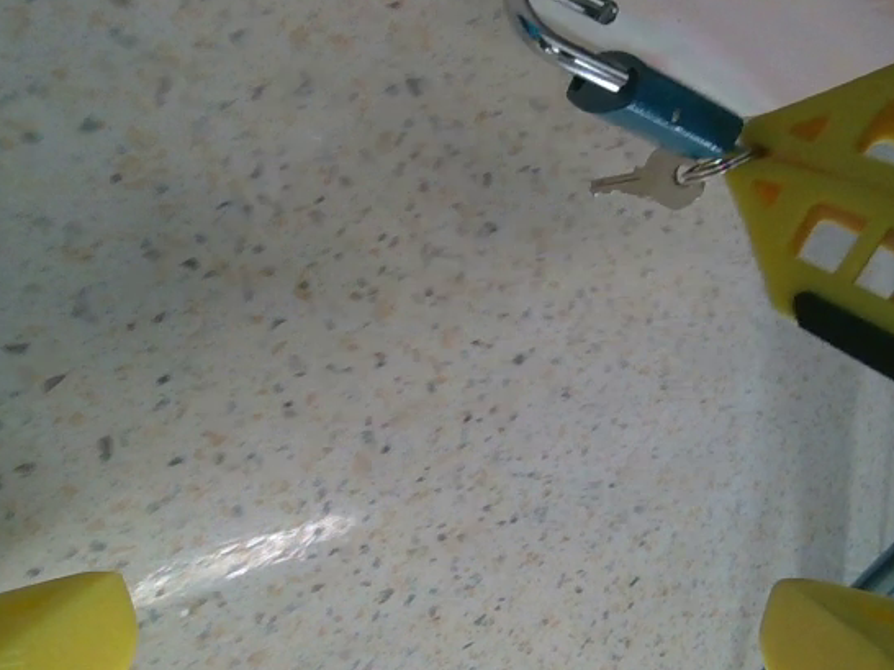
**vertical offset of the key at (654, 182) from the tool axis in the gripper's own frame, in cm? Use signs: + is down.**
-4.8

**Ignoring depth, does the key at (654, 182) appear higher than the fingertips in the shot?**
yes

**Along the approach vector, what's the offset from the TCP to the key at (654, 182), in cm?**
7.2

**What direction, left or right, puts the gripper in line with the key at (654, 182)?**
right

